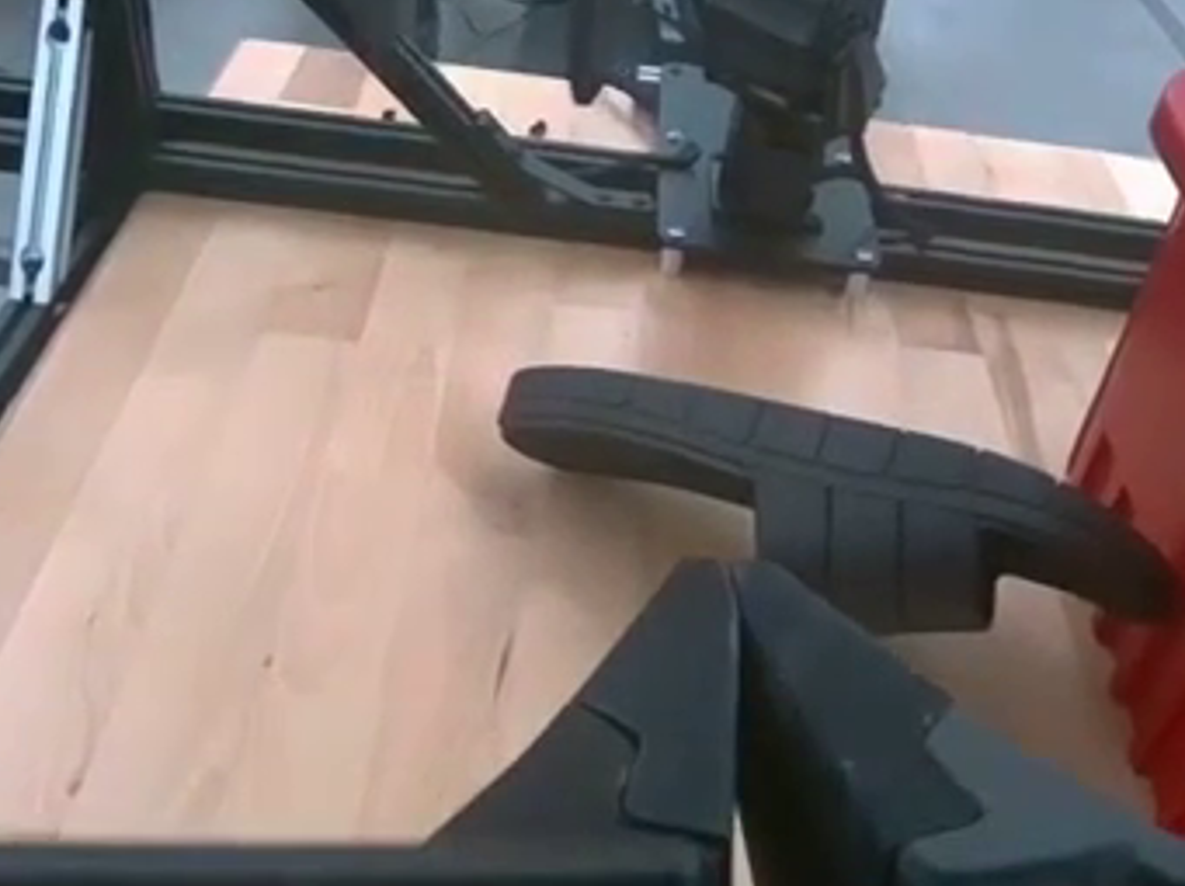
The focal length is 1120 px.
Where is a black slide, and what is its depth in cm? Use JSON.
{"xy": [825, 491], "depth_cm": 39.2}
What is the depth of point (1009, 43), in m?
3.09
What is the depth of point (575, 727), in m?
0.07
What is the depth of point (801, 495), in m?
0.40
